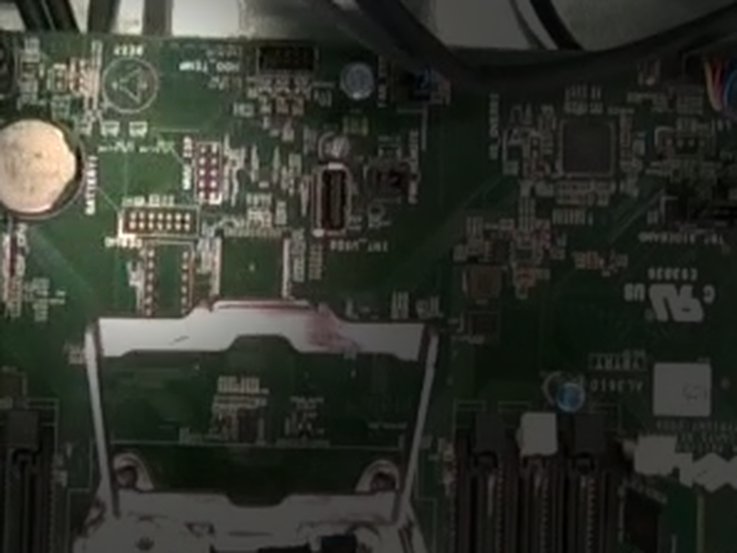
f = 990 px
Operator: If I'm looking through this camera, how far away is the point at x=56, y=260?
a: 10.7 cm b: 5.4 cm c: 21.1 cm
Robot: c
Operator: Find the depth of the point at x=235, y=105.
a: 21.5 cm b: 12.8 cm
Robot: a
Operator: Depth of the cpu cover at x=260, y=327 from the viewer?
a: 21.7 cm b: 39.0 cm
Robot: a
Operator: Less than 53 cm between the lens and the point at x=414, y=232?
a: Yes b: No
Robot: a
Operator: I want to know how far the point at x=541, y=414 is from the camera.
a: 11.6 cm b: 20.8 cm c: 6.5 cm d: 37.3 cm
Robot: b
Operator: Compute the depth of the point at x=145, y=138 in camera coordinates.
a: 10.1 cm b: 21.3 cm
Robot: b
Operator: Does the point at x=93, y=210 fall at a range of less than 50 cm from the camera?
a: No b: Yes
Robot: b
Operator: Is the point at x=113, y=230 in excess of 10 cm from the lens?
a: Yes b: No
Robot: a
